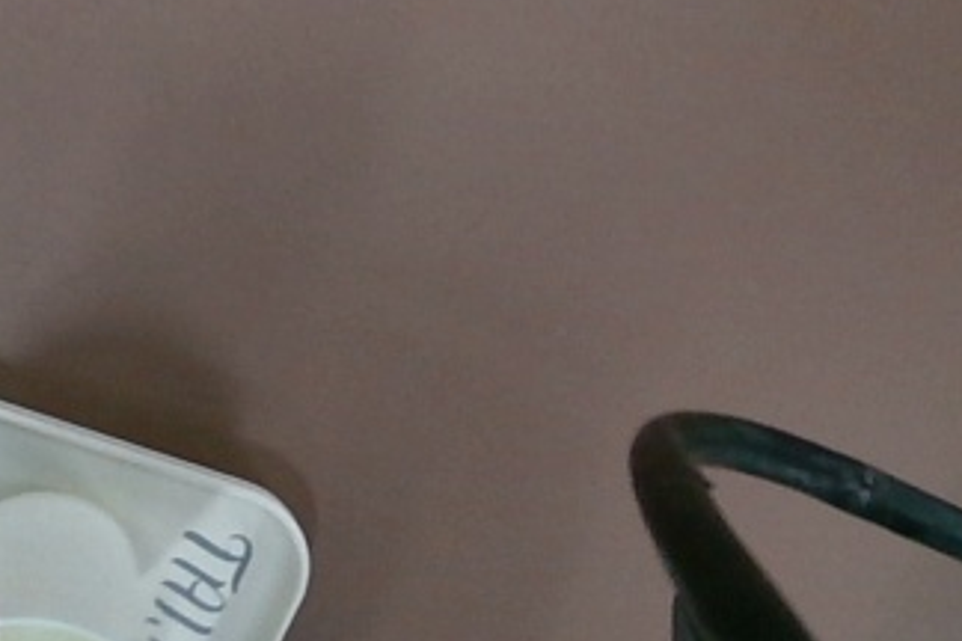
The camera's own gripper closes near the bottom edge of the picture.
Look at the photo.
1. Is the white cup at (x=54, y=568) positioned less than 11 cm from the arm's fingertips?
No.
